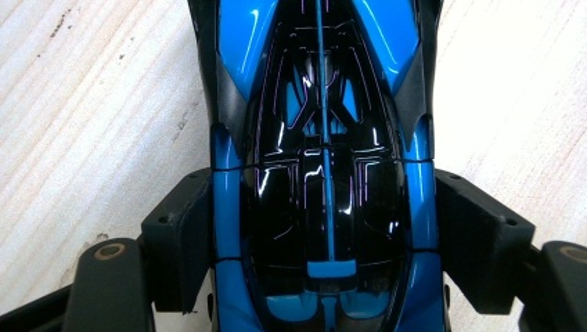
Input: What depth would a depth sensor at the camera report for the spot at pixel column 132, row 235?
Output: 4.2 inches.
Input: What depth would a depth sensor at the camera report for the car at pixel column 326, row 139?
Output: 2.8 inches.
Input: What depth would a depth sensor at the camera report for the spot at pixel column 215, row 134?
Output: 3.0 inches.
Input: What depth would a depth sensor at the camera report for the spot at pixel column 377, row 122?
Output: 2.8 inches.
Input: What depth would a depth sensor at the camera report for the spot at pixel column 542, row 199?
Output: 4.2 inches.
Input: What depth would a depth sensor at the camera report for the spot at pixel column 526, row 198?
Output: 4.2 inches.
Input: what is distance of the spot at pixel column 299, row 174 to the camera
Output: 2.8 inches.
